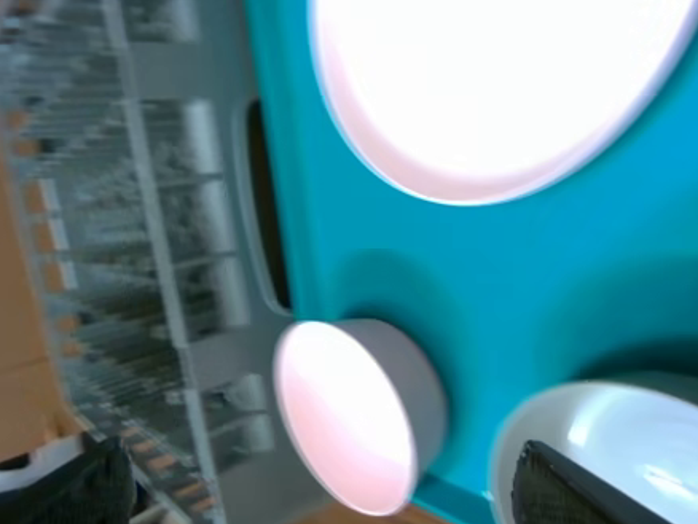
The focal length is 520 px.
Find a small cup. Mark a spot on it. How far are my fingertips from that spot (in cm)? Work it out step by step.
Where the fingertips would meet: pixel (319, 468), depth ≈ 9.5 cm
Small cup: pixel (359, 389), depth ≈ 36.0 cm
Ahead = object depth - fingertip depth = 36.0 - 9.5 = 26.5 cm
Right of the fingertips ≈ 2.7 cm
Down from the fingertips ≈ 4.3 cm
Straight-line distance = √(ahead² + right² + down²) = √(26.5² + 2.7² + 4.3²) = 27.0 cm
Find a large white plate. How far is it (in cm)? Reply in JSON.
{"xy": [486, 86], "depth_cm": 23.5}
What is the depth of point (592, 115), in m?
0.201
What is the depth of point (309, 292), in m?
0.370
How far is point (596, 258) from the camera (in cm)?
21.6
